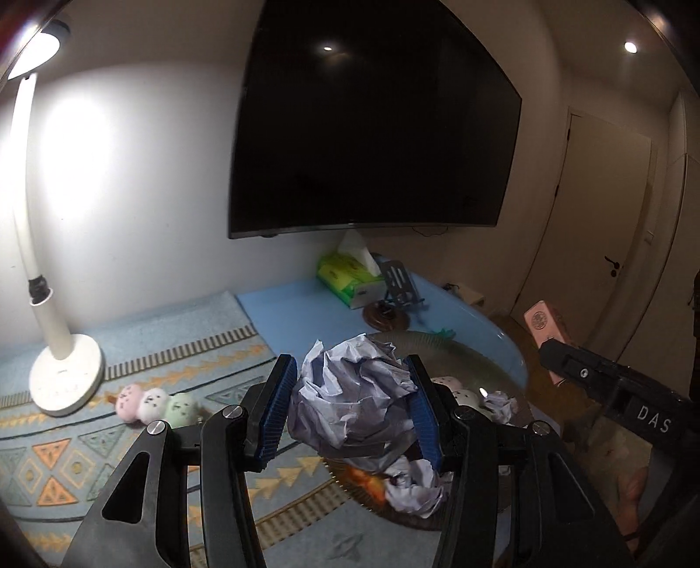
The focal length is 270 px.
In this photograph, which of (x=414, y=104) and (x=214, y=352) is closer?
(x=214, y=352)

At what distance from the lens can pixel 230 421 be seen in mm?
69

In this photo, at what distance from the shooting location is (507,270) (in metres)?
1.619

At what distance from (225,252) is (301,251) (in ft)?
0.528

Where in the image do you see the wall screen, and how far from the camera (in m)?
[372,131], 0.379 m

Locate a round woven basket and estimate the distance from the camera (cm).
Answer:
(455,345), 35.9 cm

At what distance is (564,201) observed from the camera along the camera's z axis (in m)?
1.581

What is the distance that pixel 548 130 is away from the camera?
1121 mm

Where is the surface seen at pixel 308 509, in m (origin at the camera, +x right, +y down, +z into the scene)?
(-0.038, 0.214, 0.198)

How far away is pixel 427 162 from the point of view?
498mm

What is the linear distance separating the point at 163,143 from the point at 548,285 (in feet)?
8.395

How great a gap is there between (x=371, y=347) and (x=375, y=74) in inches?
16.81

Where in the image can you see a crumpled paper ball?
(350, 402)

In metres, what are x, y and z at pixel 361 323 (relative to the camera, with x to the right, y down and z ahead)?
(0.025, 0.059, 0.488)

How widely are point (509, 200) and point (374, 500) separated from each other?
1362 mm

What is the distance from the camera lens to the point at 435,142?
19.02 inches

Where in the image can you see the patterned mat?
[52,454]

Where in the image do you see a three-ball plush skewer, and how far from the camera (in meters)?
[152,404], 0.222 meters

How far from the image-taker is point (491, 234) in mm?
1150

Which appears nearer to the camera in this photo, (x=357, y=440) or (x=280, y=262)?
(x=357, y=440)

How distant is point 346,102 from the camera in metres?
0.324

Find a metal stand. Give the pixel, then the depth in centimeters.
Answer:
(398,284), 47.8 centimeters

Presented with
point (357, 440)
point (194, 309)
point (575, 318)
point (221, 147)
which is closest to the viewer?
point (357, 440)
